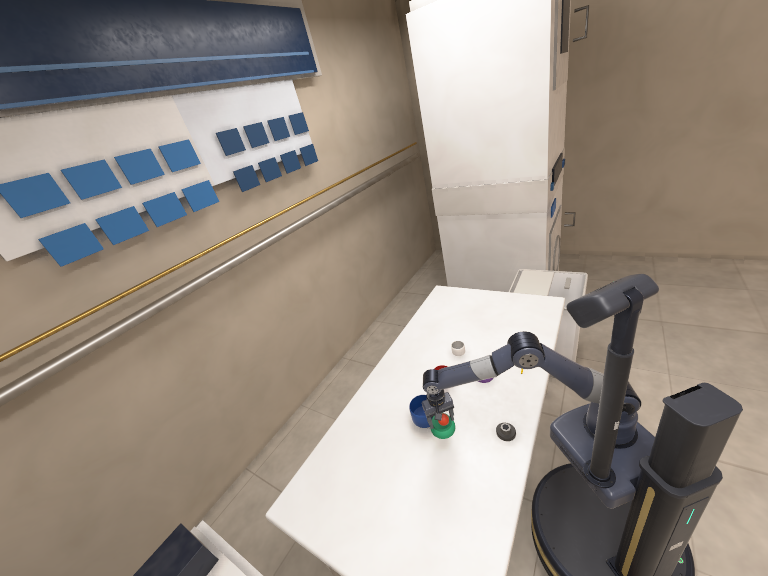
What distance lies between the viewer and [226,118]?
1.931 meters

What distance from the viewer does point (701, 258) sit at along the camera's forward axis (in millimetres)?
3216

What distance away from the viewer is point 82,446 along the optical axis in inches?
62.05

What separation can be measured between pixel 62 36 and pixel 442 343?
7.148 feet

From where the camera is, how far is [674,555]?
107.5cm

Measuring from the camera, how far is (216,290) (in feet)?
6.769

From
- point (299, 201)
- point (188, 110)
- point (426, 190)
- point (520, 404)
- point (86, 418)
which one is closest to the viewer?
point (520, 404)

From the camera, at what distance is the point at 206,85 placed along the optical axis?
70.49 inches

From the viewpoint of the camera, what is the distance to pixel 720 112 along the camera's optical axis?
8.658 ft

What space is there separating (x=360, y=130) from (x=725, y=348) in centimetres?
339.5

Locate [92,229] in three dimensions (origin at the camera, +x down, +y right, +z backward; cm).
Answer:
(-26.6, -132.7, -146.8)

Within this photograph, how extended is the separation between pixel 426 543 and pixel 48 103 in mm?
2167

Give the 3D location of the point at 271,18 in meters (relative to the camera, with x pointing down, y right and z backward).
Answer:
(-1.730, -0.722, -2.070)

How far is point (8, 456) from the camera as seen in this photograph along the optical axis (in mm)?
1374

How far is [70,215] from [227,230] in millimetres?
771

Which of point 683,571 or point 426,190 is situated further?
point 426,190

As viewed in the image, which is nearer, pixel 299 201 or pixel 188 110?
pixel 188 110

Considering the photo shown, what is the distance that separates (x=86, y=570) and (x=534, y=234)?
3.371 metres

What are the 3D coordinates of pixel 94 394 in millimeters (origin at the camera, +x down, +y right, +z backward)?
(527, -1433, -1596)

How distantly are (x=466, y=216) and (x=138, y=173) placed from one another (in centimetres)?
221.4

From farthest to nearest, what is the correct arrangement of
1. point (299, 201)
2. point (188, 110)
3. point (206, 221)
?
point (299, 201) → point (206, 221) → point (188, 110)

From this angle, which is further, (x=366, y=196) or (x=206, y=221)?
(x=366, y=196)

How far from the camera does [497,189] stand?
246.1 cm
